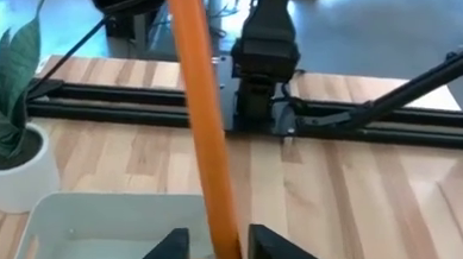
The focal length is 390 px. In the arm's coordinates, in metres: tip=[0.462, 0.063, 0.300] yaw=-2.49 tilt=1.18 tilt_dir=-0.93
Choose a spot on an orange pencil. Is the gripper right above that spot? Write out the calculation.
Orange pencil: pixel (216, 159)
Going straight down, the gripper lands at: (216, 243)
Error right in the image ≈ -0.002 m
Error up in the image ≈ 0.004 m
Image right, in the arm's axes = (cos(yaw), sin(yaw)) = (cos(-2.49), sin(-2.49)) = (-0.795, -0.606)
Image up, in the arm's axes = (-sin(yaw), cos(yaw)) = (0.606, -0.795)
Move = error right × image right + error up × image up = -0.002 × (-0.795, -0.606) + 0.004 × (0.606, -0.795) = (0.004, -0.002) m
Target = tip + move = (0.462, 0.063) + (0.004, -0.002) = (0.466, 0.061) m
Length of the move = √(0.004² + (-0.002)²) = 0.004 m
Lined up (within 0.02 m)? 0.004 < 0.02, so yes
